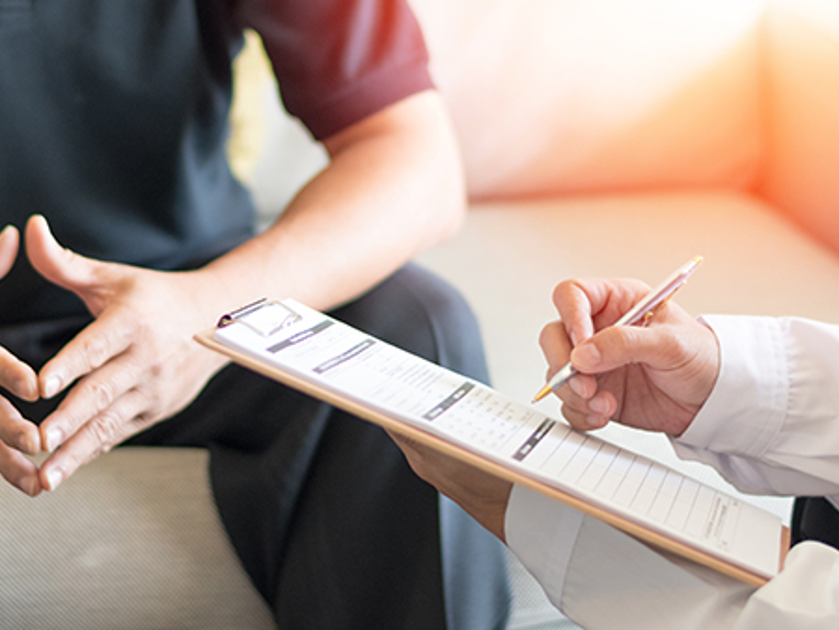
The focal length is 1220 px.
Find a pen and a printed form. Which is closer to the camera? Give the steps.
Pen: pixel (632, 317), depth ≈ 67.1 cm
Printed form: pixel (508, 435), depth ≈ 60.0 cm
Comparison: 60.0 < 67.1
Closer: printed form
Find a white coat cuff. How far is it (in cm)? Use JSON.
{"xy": [742, 390], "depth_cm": 69.2}
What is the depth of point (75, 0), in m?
0.866
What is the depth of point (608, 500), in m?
0.571
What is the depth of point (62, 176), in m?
0.890
